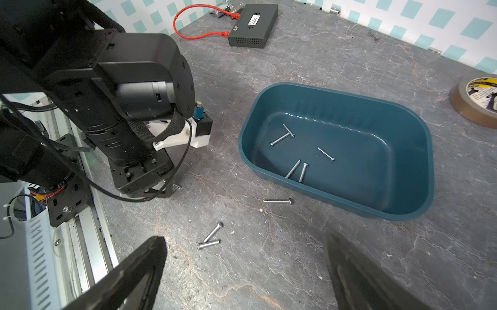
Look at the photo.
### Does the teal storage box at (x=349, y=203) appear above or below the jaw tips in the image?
Above.

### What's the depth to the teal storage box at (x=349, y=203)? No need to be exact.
8 inches.

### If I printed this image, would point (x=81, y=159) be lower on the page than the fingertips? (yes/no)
No.

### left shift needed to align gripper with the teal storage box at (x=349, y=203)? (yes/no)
no

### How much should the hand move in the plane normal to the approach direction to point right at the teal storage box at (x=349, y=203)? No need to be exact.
5 inches right, 2 inches down.

